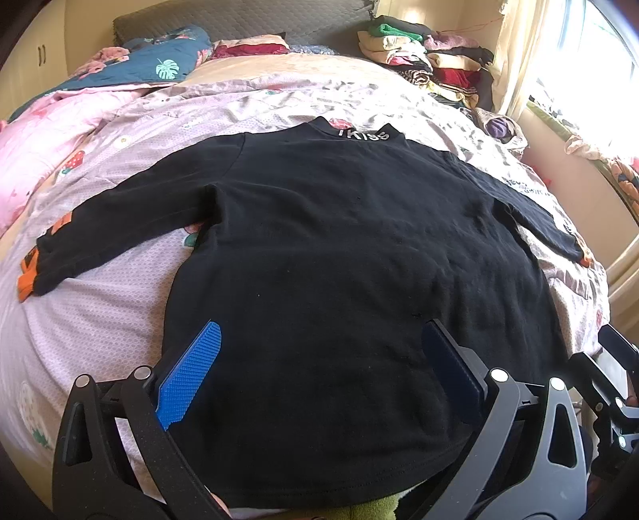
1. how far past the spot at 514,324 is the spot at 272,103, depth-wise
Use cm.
26.5
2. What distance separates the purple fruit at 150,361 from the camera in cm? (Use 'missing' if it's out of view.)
missing
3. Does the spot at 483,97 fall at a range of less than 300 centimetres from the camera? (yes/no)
yes
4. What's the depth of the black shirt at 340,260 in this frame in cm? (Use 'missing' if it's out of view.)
20.2
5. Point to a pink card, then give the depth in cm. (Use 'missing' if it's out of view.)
missing
